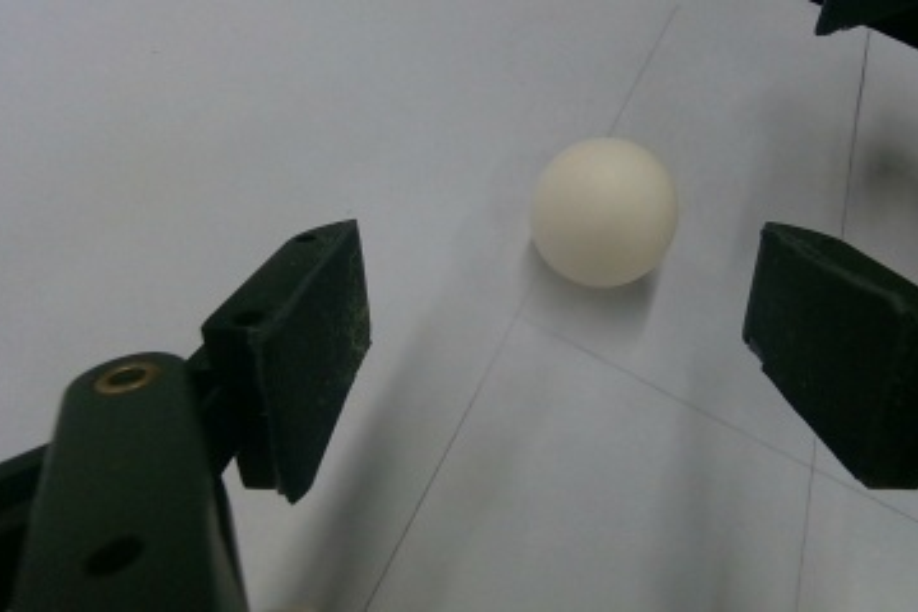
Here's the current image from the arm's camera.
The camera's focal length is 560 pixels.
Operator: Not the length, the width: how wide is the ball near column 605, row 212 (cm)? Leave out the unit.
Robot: 3.8
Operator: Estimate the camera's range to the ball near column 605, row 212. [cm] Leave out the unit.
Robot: 13.5
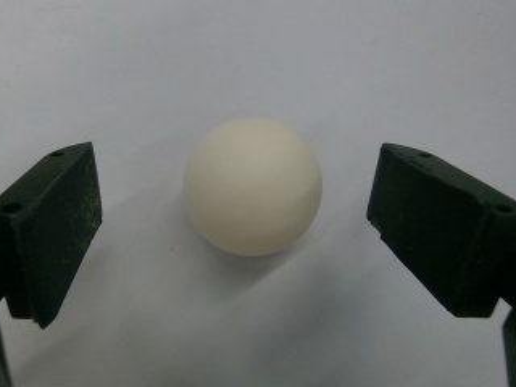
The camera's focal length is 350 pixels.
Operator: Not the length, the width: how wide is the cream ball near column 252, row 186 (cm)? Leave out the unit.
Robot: 3.7
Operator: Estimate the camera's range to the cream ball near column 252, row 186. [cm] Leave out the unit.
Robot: 8.6
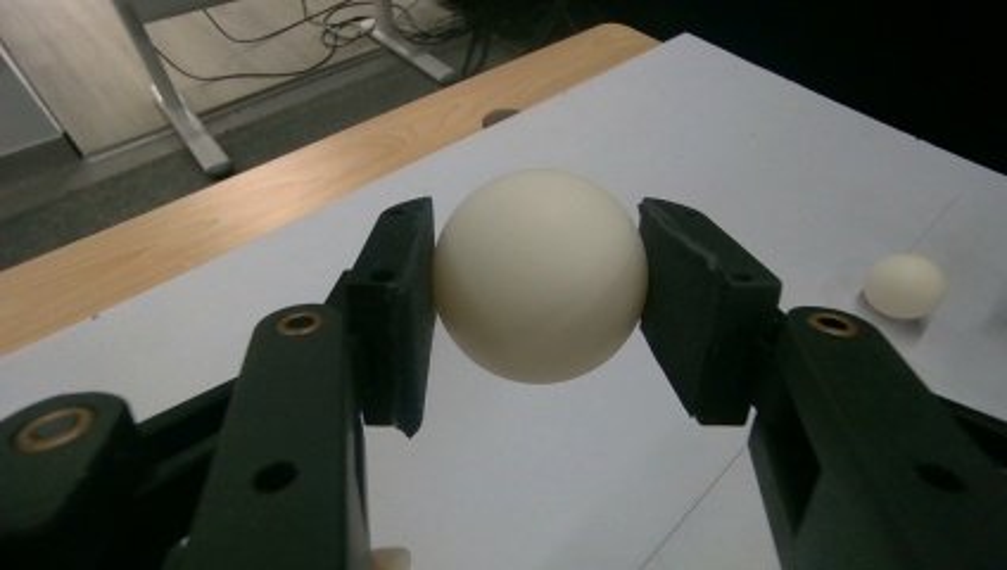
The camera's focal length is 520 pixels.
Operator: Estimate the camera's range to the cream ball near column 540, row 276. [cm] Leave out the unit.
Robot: 9.6
